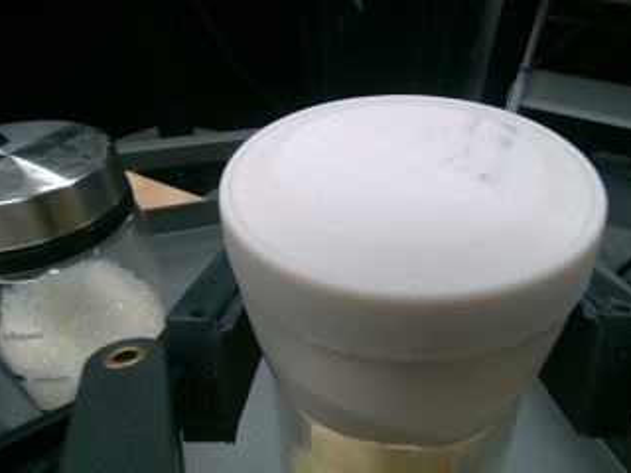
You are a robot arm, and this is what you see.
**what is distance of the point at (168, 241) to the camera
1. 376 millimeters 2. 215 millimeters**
1

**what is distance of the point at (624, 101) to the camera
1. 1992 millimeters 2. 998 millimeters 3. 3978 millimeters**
1

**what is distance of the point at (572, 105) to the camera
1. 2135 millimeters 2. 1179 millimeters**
1

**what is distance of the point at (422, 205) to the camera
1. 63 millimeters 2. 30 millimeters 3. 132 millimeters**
1

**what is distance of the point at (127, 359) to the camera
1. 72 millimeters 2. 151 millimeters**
1

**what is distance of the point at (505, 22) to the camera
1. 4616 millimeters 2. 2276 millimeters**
2

